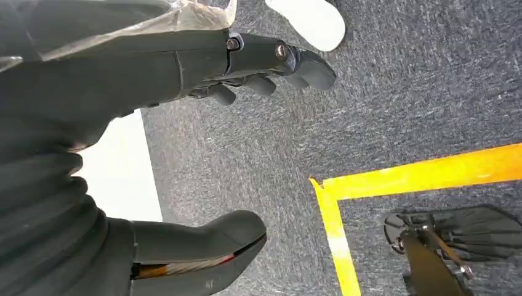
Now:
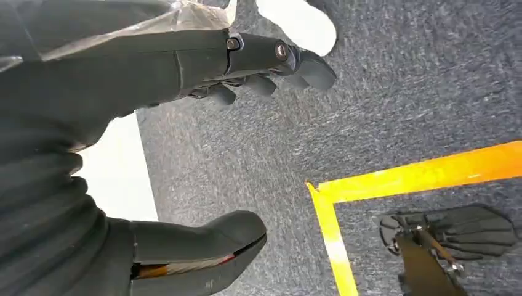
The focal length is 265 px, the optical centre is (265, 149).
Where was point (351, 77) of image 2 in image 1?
[359, 72]
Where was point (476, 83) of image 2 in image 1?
[490, 81]
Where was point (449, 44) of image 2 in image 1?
[462, 40]
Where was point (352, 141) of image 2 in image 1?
[358, 137]
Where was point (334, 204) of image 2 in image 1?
[338, 201]
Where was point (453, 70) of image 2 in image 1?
[466, 67]
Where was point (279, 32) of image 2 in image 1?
[286, 25]
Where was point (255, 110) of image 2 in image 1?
[259, 104]
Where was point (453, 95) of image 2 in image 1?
[465, 93]
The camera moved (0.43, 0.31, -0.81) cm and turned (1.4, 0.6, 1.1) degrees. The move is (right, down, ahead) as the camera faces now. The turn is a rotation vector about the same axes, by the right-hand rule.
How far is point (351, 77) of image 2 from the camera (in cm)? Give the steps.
Same point in image 1: (359, 72)
Lens distortion: small
With the camera's turn undone = (359, 72) rotated by (-1.4, -0.6, -1.1) degrees = (354, 77)
Disparity in x = 354 − 351 = 3 px, too small to triangulate
Depth ≈ 62.0 cm
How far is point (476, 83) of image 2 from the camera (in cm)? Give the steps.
Same point in image 1: (490, 81)
Lens distortion: small
With the camera's turn undone = (490, 81) rotated by (-1.4, -0.6, -1.1) degrees = (483, 84)
Disparity in x = 483 − 476 = 7 px, too small to triangulate
Depth ≈ 46.5 cm
